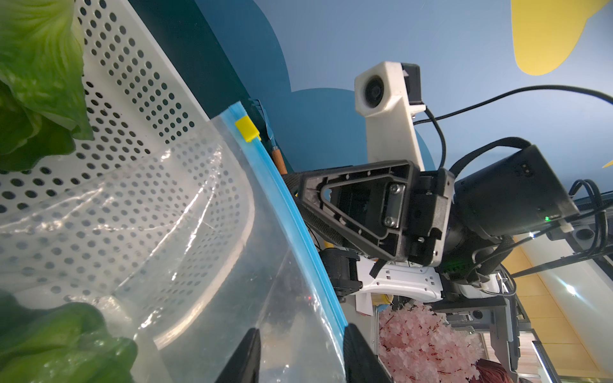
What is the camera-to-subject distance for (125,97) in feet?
0.88

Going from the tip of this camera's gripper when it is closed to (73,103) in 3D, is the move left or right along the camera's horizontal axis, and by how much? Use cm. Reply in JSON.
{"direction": "left", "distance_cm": 16.9}

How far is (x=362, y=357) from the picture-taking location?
0.239 ft

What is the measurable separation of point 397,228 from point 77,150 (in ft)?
1.04

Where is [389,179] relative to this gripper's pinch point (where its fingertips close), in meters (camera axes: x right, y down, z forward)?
(0.066, -0.070, 0.067)

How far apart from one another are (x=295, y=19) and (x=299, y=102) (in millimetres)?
148

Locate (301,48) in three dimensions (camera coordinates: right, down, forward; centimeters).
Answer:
(-0.1, -31.6, 45.7)

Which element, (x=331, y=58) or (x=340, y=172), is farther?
(x=331, y=58)

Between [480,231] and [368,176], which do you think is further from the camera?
[480,231]

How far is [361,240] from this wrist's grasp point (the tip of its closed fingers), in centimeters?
7.9

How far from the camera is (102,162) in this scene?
23.8 cm

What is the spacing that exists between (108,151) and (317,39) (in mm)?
415

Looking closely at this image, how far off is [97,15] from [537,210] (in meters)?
0.45

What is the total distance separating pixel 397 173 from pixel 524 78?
470mm

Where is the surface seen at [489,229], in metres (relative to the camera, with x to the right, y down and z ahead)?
(0.166, 0.018, 0.190)

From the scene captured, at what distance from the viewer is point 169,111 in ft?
0.89

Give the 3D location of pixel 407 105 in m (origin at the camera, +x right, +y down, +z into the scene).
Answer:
(0.084, -0.075, 0.170)

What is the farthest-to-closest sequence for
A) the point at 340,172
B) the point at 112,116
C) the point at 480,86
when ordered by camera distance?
the point at 480,86 > the point at 112,116 > the point at 340,172

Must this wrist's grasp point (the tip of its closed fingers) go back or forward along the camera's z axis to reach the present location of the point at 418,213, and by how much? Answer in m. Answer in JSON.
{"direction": "forward", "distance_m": 0.064}

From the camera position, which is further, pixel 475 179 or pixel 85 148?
pixel 85 148

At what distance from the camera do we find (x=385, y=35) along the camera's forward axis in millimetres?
415

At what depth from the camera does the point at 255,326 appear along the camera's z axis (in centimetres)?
24.5

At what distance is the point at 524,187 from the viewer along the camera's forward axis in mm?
167

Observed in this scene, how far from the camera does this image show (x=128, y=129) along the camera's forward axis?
0.879 feet

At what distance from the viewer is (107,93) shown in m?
0.26

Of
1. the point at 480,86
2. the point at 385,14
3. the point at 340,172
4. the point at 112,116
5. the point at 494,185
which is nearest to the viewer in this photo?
the point at 340,172

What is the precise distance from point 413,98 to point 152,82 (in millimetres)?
291
